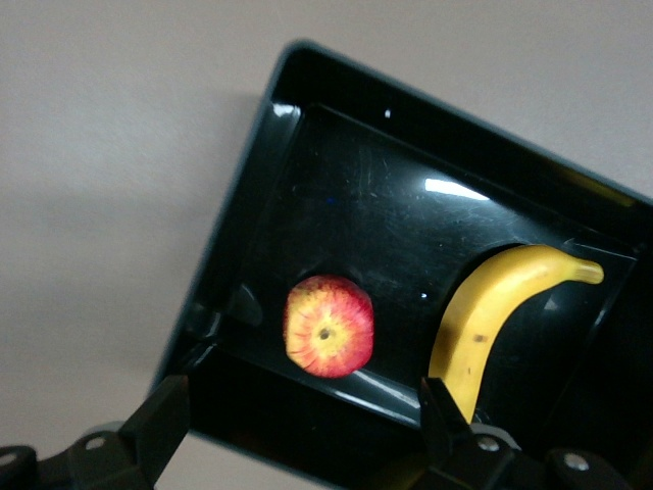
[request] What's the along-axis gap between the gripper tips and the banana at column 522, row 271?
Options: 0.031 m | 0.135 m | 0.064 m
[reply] 0.135 m
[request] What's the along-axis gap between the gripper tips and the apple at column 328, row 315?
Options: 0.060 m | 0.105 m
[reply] 0.105 m
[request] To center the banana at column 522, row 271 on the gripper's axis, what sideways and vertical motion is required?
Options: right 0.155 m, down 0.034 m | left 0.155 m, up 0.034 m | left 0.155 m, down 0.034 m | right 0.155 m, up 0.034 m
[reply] right 0.155 m, up 0.034 m
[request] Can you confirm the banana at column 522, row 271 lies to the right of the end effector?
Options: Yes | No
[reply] Yes
